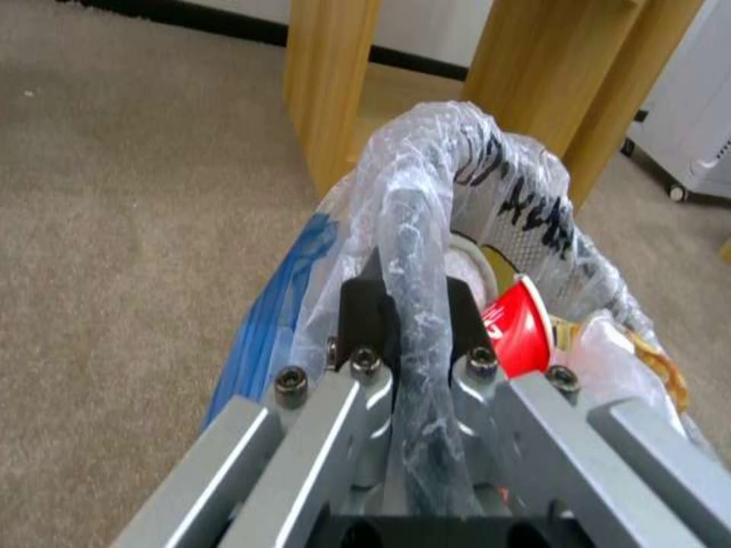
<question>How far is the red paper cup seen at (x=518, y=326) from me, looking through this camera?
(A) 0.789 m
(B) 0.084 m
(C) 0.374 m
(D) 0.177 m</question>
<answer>D</answer>
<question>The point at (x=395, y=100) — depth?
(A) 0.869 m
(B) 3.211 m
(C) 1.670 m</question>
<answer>A</answer>
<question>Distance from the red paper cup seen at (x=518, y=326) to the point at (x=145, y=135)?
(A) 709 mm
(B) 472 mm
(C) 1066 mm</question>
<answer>A</answer>
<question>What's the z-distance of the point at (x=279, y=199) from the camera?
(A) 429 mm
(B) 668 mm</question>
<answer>B</answer>
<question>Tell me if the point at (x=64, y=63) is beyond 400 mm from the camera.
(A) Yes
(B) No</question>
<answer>A</answer>
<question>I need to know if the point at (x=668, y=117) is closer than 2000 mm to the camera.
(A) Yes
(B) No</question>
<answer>A</answer>
